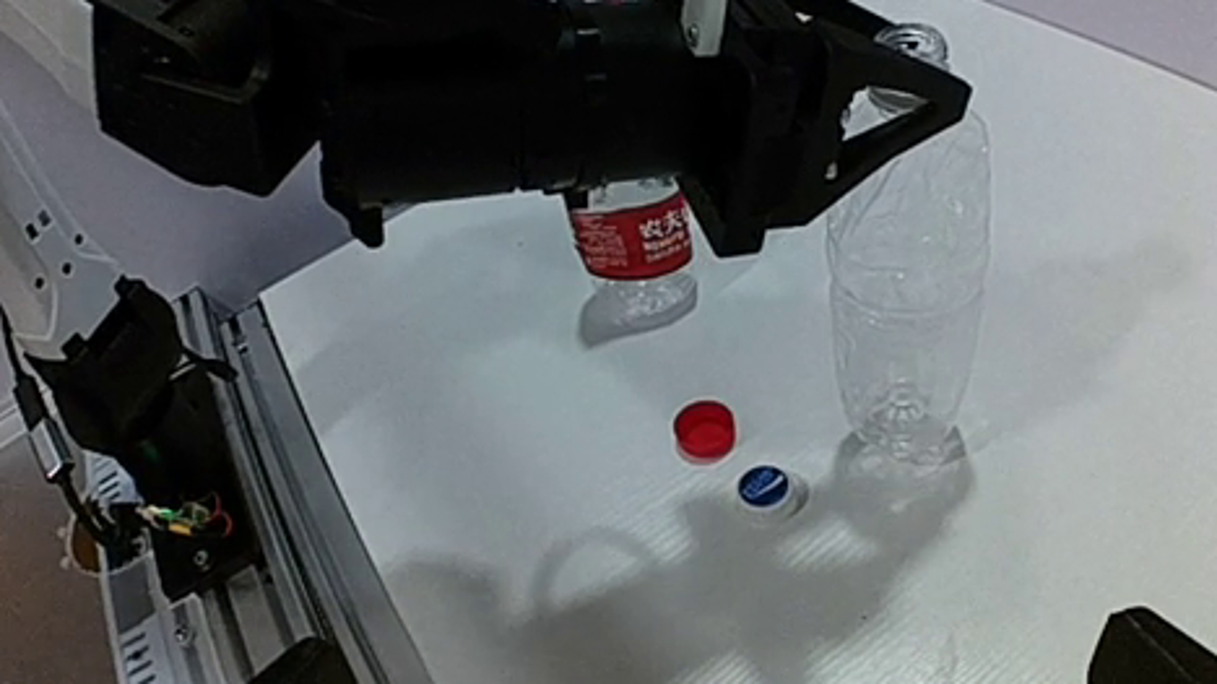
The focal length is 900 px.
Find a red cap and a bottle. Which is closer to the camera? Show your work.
Red cap: at (708, 420), depth ≈ 47.5 cm
Bottle: at (911, 235), depth ≈ 35.5 cm
Depths: 35.5 < 47.5
Closer: bottle
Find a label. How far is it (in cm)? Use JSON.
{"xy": [633, 243], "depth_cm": 51.8}
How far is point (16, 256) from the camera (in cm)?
37.0
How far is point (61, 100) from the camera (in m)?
0.558
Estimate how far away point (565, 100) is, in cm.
25.8
